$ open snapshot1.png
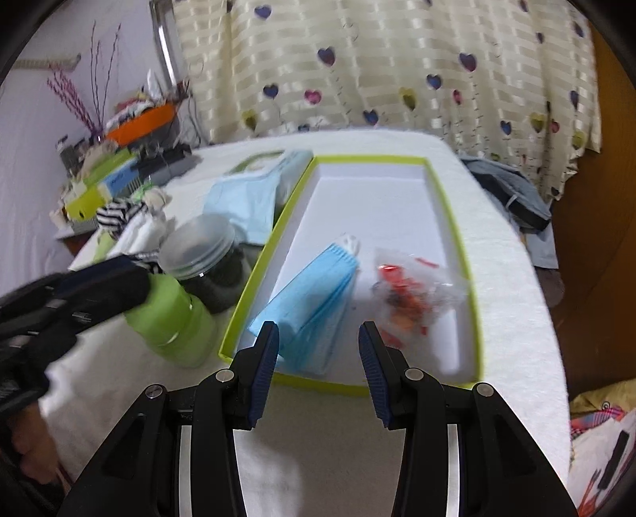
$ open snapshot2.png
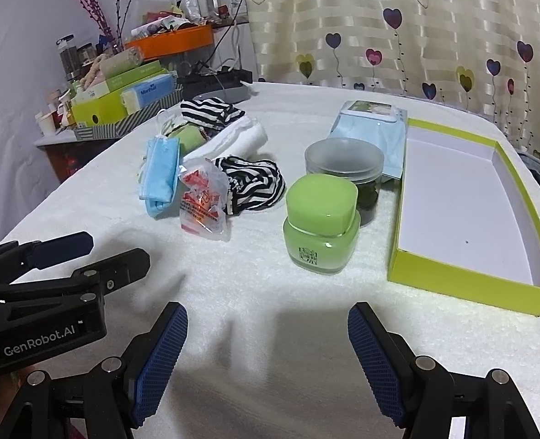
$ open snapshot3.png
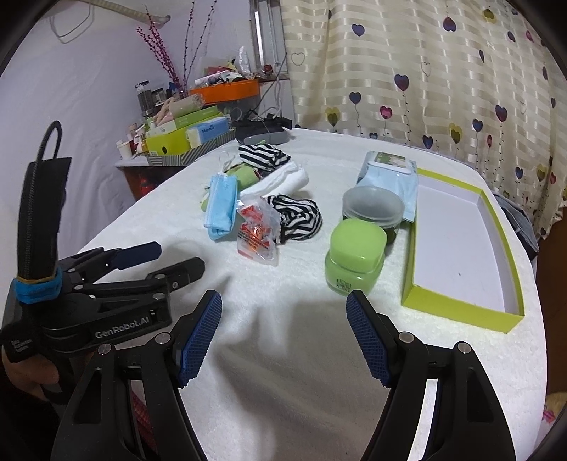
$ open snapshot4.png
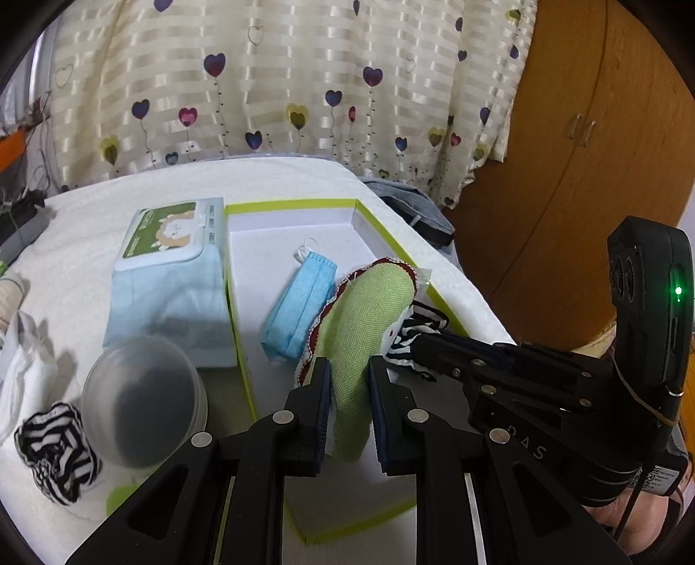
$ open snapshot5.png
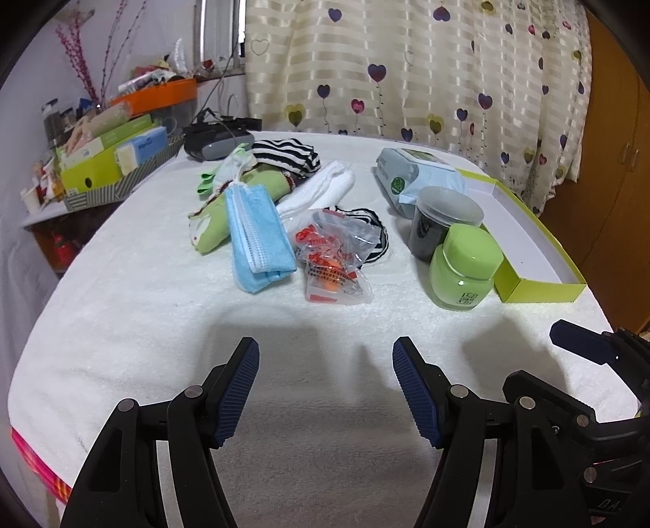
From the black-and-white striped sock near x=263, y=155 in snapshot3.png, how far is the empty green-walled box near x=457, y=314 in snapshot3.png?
about 0.294 metres
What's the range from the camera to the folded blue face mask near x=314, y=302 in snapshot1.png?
about 0.151 metres
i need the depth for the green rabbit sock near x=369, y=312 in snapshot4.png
about 0.132 metres
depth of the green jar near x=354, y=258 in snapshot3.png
about 0.165 metres
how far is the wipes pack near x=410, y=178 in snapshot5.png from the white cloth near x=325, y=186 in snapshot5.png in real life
about 0.119 metres
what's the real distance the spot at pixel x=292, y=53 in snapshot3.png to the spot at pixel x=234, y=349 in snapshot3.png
about 0.791 metres
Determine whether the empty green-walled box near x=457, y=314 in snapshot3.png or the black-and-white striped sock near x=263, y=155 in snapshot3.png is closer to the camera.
the empty green-walled box
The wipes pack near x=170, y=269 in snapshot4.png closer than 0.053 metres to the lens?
no
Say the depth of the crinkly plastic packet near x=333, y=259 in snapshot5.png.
about 0.184 metres
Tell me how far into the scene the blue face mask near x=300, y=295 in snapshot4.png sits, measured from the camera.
about 0.175 metres
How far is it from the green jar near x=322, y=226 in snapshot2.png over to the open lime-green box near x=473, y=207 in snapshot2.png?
about 0.197 metres
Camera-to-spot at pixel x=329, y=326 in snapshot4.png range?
about 0.139 metres
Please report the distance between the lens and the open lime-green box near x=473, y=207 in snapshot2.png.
about 0.245 metres
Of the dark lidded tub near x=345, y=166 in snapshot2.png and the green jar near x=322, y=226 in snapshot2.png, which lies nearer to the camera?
the green jar
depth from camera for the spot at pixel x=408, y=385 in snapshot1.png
about 0.070 metres
